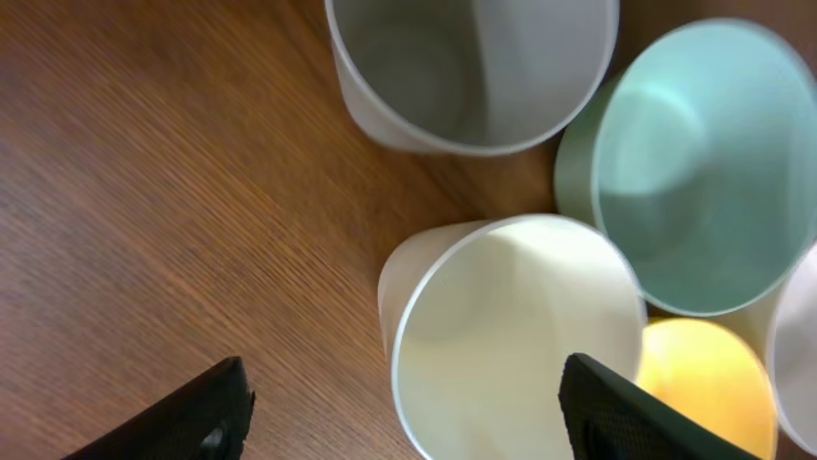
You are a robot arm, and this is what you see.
**Question:** if the hand moves 20 cm straight ahead, does it still fall short of the white cup at pixel [508, 294]
Answer yes or no.
**Answer:** no

**Question:** Would the gripper have to move left or right to meet the yellow bowl at pixel [702, 372]?
**Answer:** right

**Question:** Should the end effector go left or right so it's aligned with the white cup at pixel [508, 294]?
**Answer:** right

**Question:** Tell me the along-axis distance from the gripper's tips to the yellow bowl at pixel [702, 372].
**Answer:** around 8.1 cm

